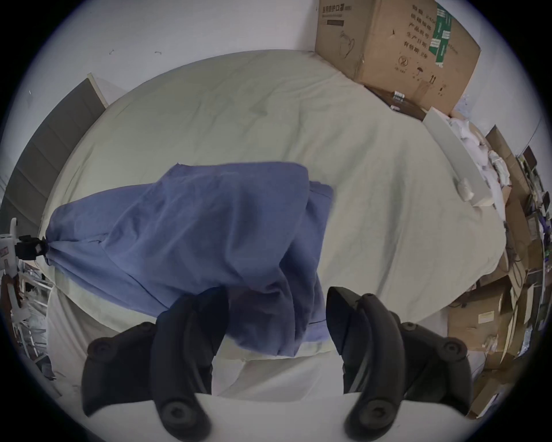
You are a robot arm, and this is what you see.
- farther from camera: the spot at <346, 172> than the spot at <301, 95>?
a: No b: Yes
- a: No
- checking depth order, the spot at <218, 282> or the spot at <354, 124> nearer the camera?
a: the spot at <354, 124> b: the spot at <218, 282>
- b: the spot at <218, 282>
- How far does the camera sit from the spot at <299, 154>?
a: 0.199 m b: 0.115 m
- a: 0.199 m
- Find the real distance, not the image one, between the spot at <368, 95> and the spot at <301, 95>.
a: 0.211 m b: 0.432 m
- a: 0.211 m
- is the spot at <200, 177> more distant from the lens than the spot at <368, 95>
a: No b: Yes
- a: No
